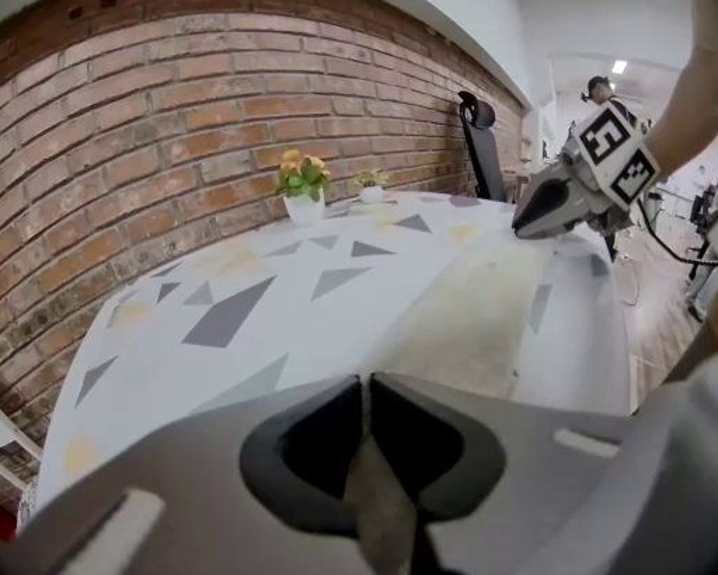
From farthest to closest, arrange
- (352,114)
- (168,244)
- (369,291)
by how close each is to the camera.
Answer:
1. (352,114)
2. (168,244)
3. (369,291)

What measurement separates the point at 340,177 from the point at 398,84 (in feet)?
1.413

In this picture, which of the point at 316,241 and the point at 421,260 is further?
the point at 316,241

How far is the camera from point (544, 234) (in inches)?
8.53

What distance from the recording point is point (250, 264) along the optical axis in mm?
292

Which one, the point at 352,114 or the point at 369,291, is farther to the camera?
the point at 352,114

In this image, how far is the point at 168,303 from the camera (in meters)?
0.225

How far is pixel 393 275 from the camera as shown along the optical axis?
0.217 metres

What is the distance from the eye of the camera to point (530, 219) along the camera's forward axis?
22.9 centimetres

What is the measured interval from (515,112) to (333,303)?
8.254 ft

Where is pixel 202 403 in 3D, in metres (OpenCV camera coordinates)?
(-0.104, 0.079, 0.112)

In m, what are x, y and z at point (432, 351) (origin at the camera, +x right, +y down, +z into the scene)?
(0.048, 0.042, 0.132)

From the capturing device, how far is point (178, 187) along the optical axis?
0.313 metres

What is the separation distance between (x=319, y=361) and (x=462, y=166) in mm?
1233

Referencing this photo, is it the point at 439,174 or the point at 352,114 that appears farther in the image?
the point at 439,174

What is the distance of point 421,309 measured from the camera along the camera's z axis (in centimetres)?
15.3

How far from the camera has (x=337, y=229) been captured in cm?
37.1

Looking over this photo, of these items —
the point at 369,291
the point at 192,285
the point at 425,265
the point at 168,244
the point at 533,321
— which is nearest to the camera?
the point at 533,321

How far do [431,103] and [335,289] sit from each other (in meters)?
0.939

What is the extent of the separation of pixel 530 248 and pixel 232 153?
55.3 centimetres

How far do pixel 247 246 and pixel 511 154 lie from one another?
2263 mm

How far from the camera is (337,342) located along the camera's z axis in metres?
0.150

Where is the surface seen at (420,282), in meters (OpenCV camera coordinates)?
(0.060, -0.005, 0.201)
